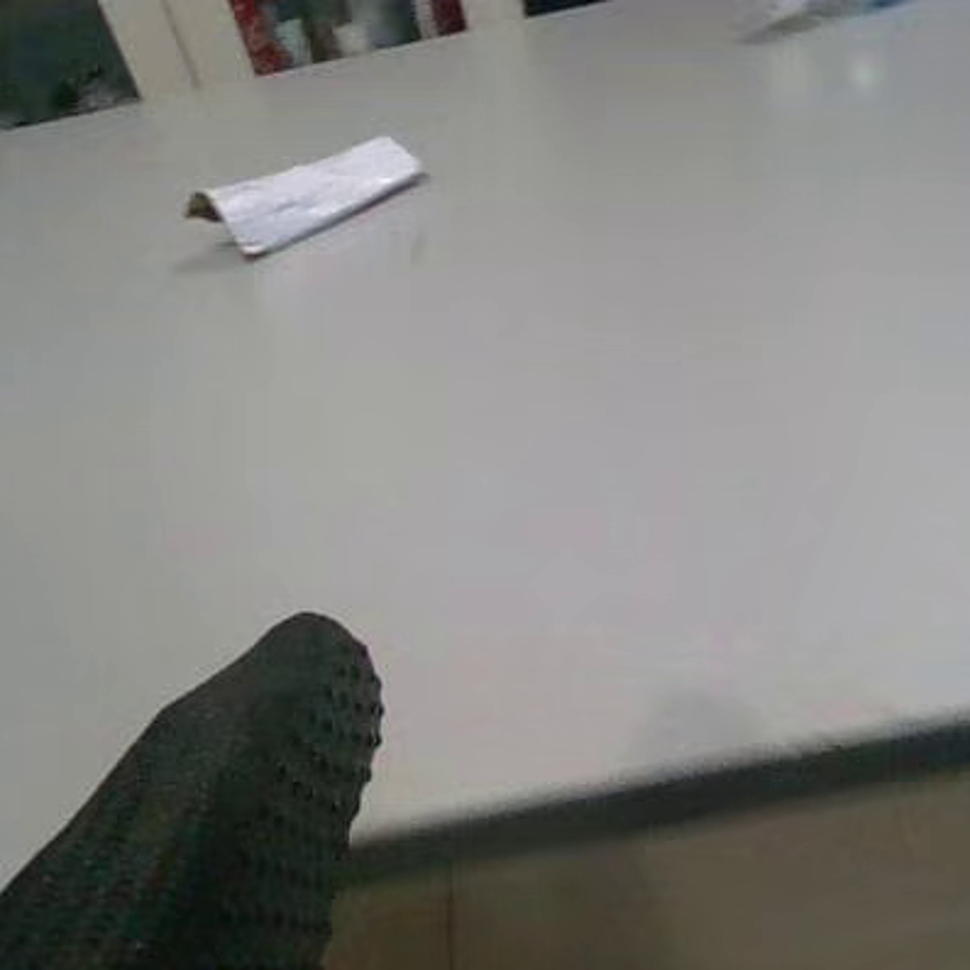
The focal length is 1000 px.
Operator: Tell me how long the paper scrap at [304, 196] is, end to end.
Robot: 3.7 in.
